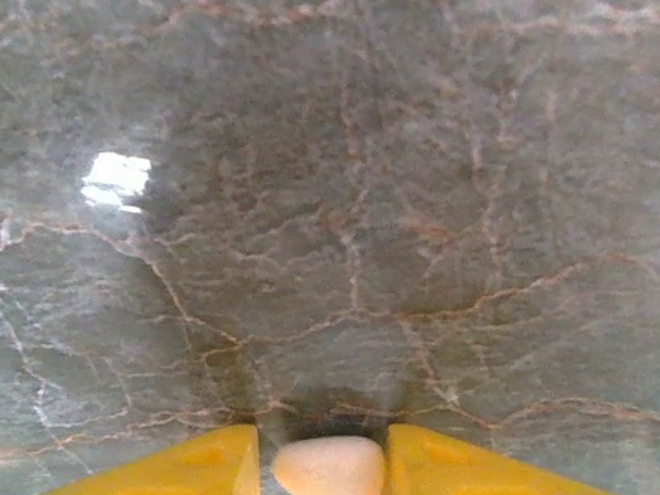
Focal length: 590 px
Query: Please tell me the depth of the white earbud seen at 338,482 as seen from the camera. In cm, please. Reply in plain English.
Result: It's 8.7 centimeters away.
Query: In three-dimensional space, how far apart are point 615,33 and the white earbud seen at 338,482? In cm, please. Reply in plain English.
Result: Around 6.9 centimeters.
Query: So how much further back is point 195,420 than point 615,33, then? In cm, please. Reply in plain English.
Result: That's about 3.6 centimeters.
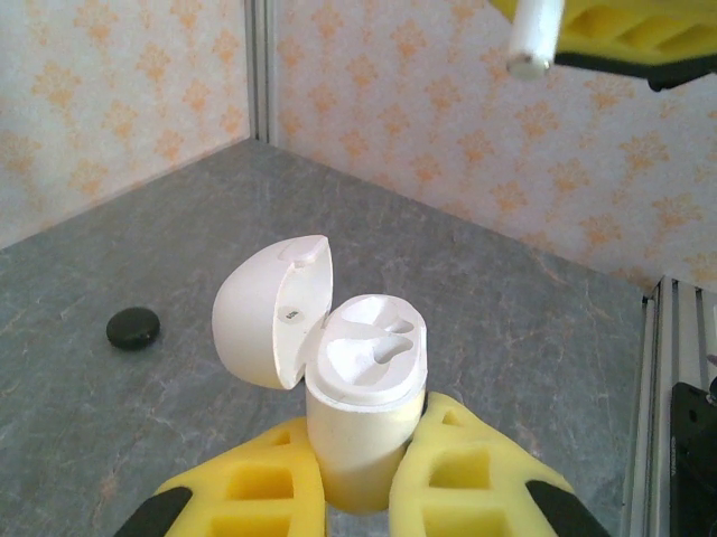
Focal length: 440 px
Query: Please tell me the depth of the white charging case seen at 364,380 as seen from the camera. In cm, please. Reply in plain English.
Result: It's 7.5 centimeters away.
Query: In three-dimensional space, how far apart are the lid seen at 271,312 and point 441,358? In cm, please. Reply in plain English.
Result: Around 42.8 centimeters.
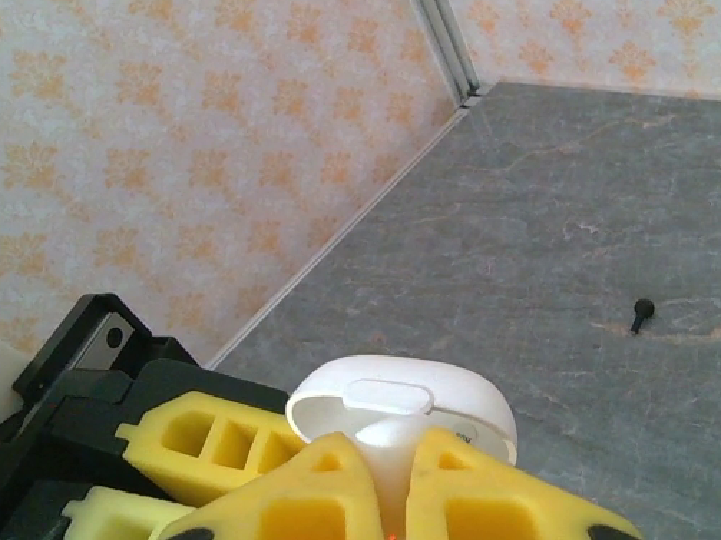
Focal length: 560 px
Query: Please tell me the depth of the black earbud seen at 641,311 as seen from the camera. In cm, please. Reply in plain English.
Result: It's 45.8 centimeters away.
Query: In three-dimensional space, how far apart are point 450,281 and the black earbud seen at 641,311? In cm, please. Reply in plain English.
Result: Around 19.9 centimeters.
